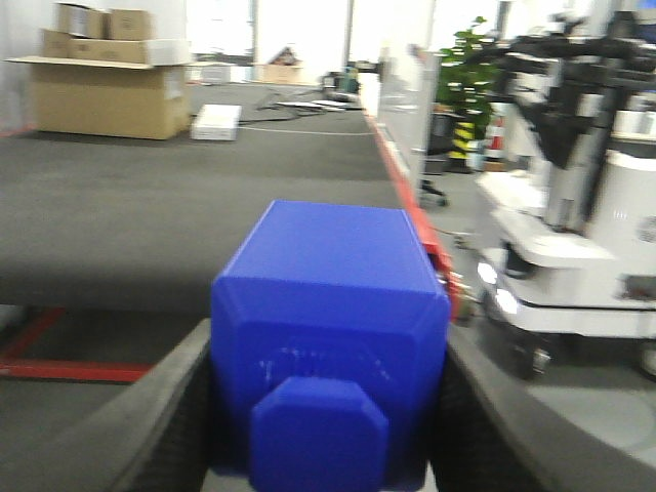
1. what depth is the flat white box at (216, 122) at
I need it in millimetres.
About 1863mm
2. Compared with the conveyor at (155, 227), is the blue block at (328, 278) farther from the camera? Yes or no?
No
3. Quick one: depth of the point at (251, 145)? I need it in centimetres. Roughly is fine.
About 176cm
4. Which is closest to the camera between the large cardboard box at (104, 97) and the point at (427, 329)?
The point at (427, 329)
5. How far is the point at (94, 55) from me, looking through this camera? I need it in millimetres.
About 1670mm
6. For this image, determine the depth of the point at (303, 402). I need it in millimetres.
About 88mm
